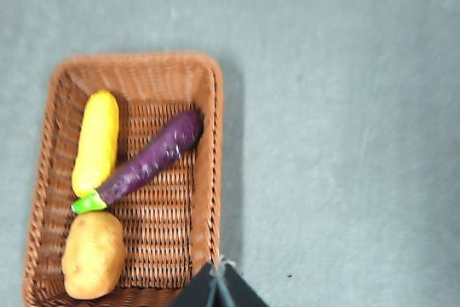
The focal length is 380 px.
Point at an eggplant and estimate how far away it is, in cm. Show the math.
Location: (147, 162)
Edge pixels: (92, 210), (201, 116)
Apparent size = √((201 − 92)² + (210 − 116)²) = 144 px
Real size ≈ 15.6 cm
Depth = focal length × real size / apparent size = 380 × 15.6 / 144 = 41.2 cm
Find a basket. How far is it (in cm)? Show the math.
Location: (213, 147)
Edge pixels: (35, 186), (220, 191)
Apparent size = √((220 − 35)² + (191 − 186)²) = 185 px
Real size ≈ 19.4 cm
Depth = focal length × real size / apparent size = 380 × 19.4 / 185 = 39.8 cm
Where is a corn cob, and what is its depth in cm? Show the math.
Location: (96, 154)
Edge pixels: (78, 141), (117, 148)
Apparent size = √((117 − 78)² + (148 − 141)²) = 40 px
Real size ≈ 4.3 cm
Depth = focal length × real size / apparent size = 380 × 4.3 / 40 = 40.9 cm
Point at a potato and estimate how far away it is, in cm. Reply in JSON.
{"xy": [94, 255], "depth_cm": 37.6}
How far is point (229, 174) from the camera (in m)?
0.458
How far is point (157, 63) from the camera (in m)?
0.428
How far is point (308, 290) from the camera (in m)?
0.422
